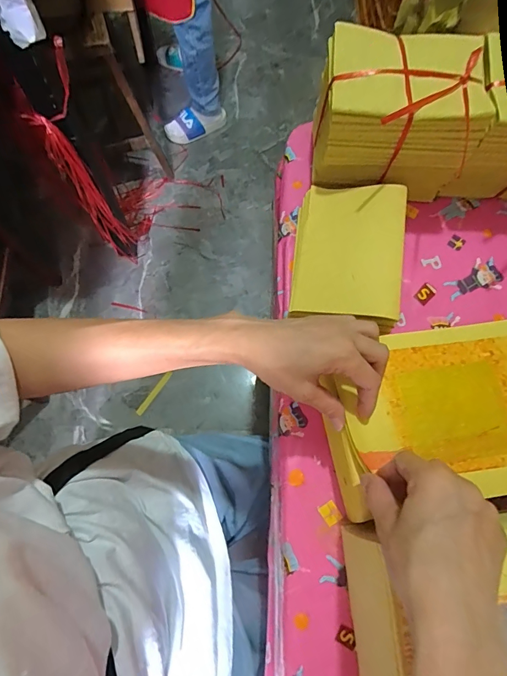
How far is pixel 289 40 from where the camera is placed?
164.4cm

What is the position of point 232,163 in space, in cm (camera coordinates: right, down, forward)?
(-7.7, -63.1, 142.2)

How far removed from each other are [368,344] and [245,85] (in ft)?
5.078

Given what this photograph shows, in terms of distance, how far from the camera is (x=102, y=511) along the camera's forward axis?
41.8 cm

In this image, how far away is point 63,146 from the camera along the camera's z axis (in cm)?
84.6

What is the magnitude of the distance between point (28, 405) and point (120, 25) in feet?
4.784

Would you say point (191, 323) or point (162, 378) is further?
point (162, 378)

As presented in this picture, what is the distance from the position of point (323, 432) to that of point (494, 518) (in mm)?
193

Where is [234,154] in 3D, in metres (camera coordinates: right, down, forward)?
(-0.068, -0.668, 1.434)

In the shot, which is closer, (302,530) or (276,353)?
(276,353)

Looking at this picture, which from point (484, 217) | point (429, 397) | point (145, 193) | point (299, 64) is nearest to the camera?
point (429, 397)

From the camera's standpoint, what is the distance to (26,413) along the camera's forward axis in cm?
113.9

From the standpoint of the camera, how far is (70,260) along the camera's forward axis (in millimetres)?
1337

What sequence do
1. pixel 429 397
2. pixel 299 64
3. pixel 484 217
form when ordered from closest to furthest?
pixel 429 397 → pixel 484 217 → pixel 299 64

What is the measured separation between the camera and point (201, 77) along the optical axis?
50.50 inches

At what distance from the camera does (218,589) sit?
20.09 inches

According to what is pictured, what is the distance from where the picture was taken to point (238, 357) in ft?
1.021

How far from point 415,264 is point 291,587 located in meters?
0.390

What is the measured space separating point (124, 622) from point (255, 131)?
152.5 centimetres

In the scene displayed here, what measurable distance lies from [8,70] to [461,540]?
5.091 ft

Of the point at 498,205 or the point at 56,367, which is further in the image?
the point at 498,205

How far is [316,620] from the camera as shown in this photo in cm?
36.2

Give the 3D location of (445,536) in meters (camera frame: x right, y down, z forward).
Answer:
(0.115, 0.119, 0.229)
